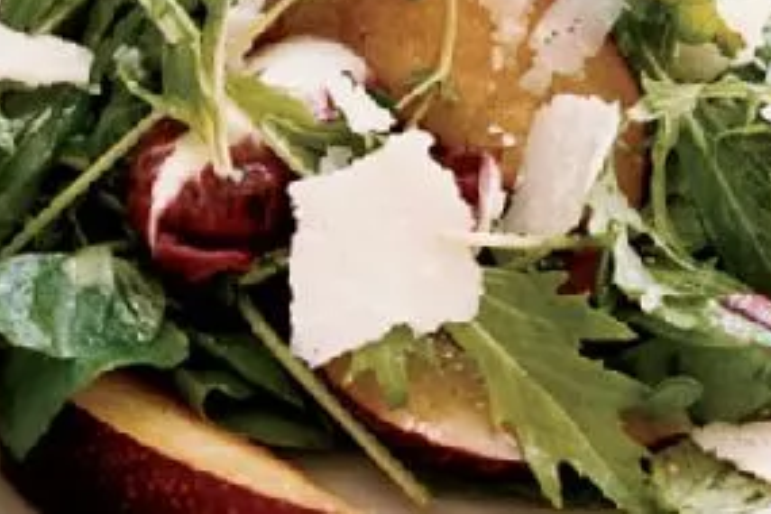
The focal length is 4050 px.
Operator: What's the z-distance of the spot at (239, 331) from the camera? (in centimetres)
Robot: That's 59.8 cm.
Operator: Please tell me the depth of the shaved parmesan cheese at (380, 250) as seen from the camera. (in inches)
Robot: Around 22.7 in.
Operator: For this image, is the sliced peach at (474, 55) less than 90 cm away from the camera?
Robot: yes
